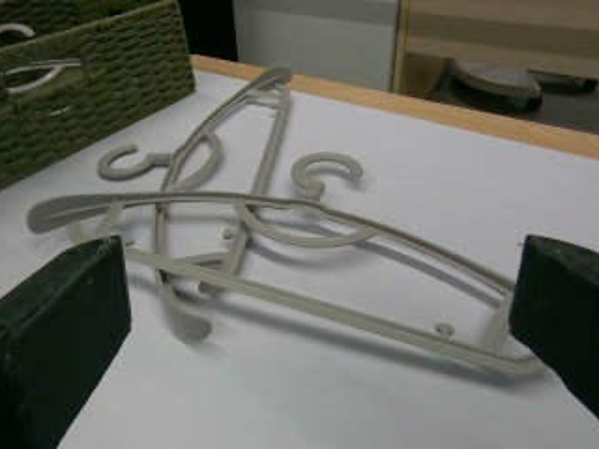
[request] Check whether the distance from the camera to pixel column 594, row 262 exceeds 5.2 cm.
[reply] Yes.
[request] Tell me if pixel column 322, row 199 is farther away than pixel column 495, row 251.
[reply] Yes.
[request] What's the depth to pixel column 360, row 289? (in cm)
[reply] 28.6
[request] Please tell me the depth of pixel column 238, row 421 as seen from the camera. (in cm)
[reply] 21.9
[request] What's the depth to pixel column 347, row 395? (in cm)
[reply] 22.9
[request] Estimate how far pixel column 360, row 289 lies from pixel column 347, row 395 in the physical scene. (in cm)
[reply] 7.9
